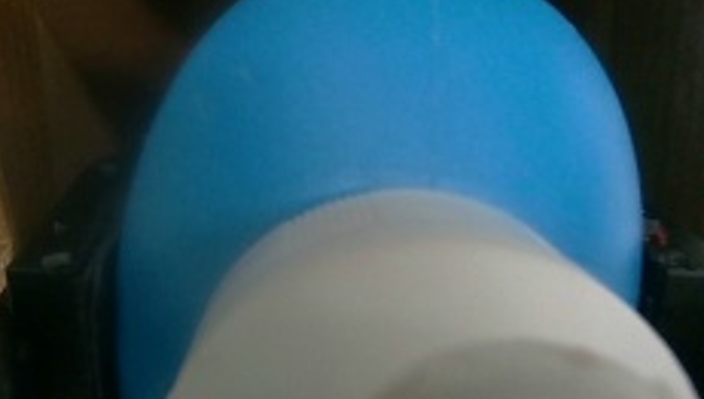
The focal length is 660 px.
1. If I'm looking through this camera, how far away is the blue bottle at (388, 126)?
6.9cm
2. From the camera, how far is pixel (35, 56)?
7.6cm
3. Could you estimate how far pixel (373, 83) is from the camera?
7.0cm
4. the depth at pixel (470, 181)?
7.0cm
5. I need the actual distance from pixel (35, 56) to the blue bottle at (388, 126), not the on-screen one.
4.4cm
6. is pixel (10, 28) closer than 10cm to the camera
yes
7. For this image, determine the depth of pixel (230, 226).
6.9cm
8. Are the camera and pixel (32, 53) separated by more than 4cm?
yes
